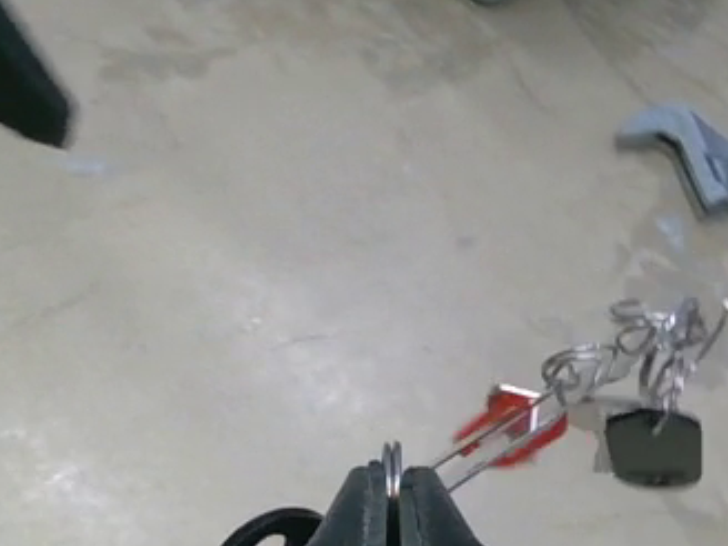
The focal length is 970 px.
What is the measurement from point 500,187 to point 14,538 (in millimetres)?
278

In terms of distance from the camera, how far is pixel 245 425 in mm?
416

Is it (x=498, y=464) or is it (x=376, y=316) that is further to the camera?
(x=376, y=316)

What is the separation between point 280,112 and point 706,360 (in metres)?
0.25

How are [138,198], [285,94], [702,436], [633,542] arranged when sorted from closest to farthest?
[633,542] < [702,436] < [138,198] < [285,94]

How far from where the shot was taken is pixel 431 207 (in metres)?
0.48

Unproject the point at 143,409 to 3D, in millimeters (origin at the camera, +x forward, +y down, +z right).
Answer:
(417, 58, -94)

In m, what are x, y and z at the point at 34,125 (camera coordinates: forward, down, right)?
(0.168, -0.025, -0.056)

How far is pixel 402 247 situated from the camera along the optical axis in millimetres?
470

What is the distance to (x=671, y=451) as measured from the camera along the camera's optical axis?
0.42 metres

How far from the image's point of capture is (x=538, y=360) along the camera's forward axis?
0.44 m

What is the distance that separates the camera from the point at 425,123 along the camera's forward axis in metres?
0.51

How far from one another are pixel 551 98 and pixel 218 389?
24.7 cm

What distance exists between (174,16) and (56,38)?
0.211ft

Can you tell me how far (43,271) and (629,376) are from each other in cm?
27.4

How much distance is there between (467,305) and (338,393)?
76mm

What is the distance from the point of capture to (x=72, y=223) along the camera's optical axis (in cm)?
46.6

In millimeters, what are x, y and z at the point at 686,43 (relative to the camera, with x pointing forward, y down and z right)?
(562, -136, 191)

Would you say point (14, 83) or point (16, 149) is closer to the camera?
point (14, 83)

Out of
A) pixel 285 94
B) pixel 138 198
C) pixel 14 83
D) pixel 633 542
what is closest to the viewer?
pixel 14 83

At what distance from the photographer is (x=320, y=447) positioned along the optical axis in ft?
1.35

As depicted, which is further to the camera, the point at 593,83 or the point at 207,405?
the point at 593,83

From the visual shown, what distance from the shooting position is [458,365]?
437 millimetres
